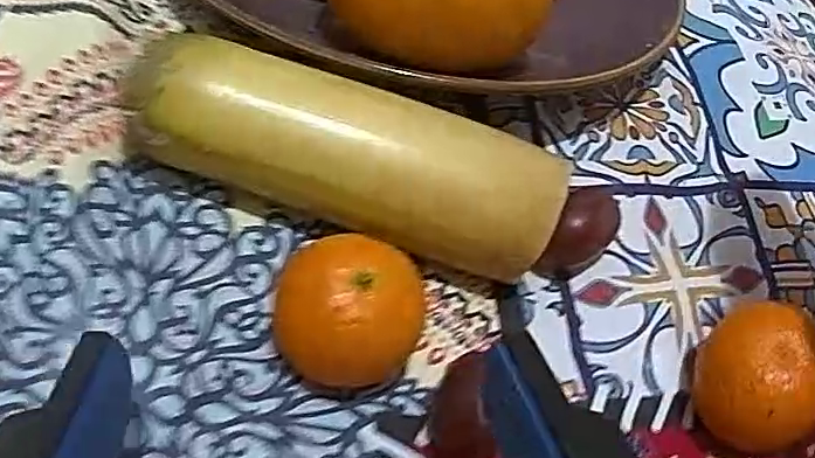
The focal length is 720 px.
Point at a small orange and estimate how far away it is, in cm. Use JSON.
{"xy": [351, 298], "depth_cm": 14.5}
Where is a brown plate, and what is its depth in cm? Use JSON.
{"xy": [616, 13], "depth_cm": 23.3}
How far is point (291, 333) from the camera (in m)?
0.148
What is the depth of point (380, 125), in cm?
16.8
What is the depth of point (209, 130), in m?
0.166
